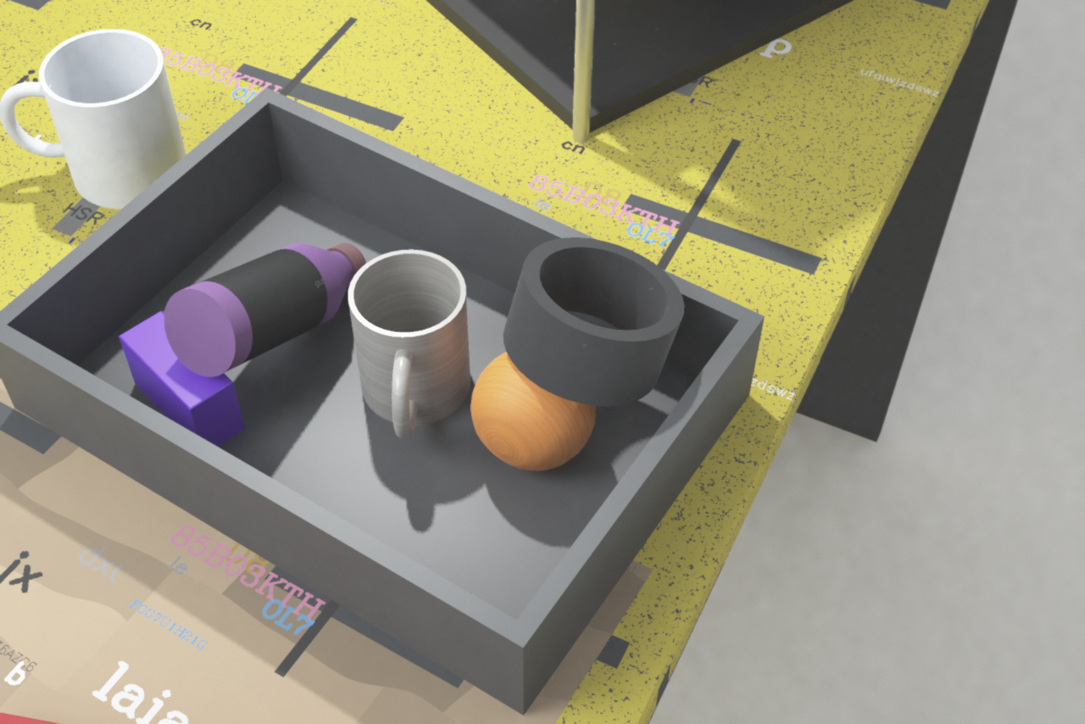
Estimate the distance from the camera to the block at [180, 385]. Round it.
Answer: around 84 cm
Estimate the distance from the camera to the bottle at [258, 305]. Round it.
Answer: around 83 cm
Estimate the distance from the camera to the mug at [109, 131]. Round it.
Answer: around 95 cm
